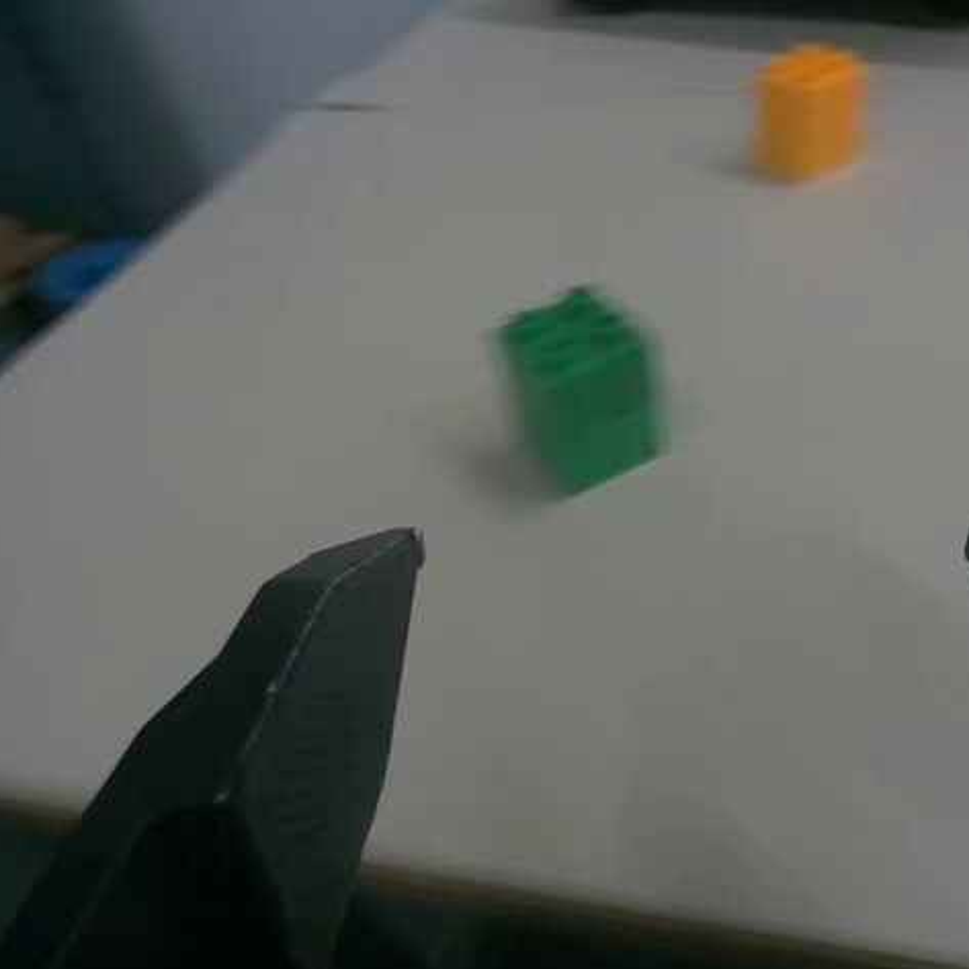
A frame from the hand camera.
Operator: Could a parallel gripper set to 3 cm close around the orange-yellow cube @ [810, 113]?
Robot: No.
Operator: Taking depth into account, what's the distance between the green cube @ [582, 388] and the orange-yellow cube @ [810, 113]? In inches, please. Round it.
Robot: About 8 in.
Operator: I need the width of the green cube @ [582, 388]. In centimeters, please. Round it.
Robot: About 4 cm.
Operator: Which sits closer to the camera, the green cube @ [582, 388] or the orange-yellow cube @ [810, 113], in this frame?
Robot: The green cube.
